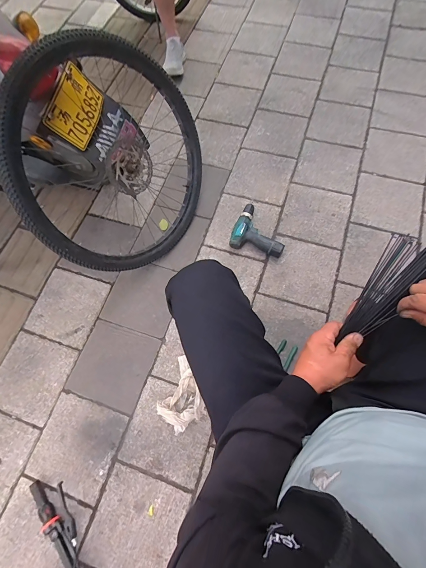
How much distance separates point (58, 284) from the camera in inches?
42.08

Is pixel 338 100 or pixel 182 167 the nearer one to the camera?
pixel 182 167

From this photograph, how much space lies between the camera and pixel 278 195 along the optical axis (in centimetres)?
115.2

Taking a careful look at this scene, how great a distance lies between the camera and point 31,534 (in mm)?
786

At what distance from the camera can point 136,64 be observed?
31.64 inches

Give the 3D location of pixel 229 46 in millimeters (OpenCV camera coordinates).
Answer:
(79, -1137, 1388)

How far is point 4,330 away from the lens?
101.5 cm

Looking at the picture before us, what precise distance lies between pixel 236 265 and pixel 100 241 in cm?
52.2

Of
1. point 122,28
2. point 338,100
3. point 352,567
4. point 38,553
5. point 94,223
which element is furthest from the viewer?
point 122,28

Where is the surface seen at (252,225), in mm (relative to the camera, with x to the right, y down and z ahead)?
(143, -216, 1064)

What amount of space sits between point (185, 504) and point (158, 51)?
197.8cm

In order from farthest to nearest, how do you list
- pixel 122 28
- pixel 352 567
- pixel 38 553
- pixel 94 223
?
1. pixel 122 28
2. pixel 94 223
3. pixel 38 553
4. pixel 352 567

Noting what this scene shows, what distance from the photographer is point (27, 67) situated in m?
0.633

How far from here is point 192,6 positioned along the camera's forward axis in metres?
1.428

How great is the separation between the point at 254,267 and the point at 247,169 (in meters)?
0.448

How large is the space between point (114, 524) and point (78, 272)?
79.2 centimetres

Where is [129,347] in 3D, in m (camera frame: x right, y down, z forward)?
(-0.279, 0.214, 0.970)

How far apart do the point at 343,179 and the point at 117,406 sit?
117.0cm

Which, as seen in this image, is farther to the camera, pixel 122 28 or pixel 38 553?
pixel 122 28

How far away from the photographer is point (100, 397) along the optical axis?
36.18 inches

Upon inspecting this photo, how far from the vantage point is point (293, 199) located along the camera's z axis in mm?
1136

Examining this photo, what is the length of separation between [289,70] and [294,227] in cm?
85.7

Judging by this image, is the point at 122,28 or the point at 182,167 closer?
the point at 182,167
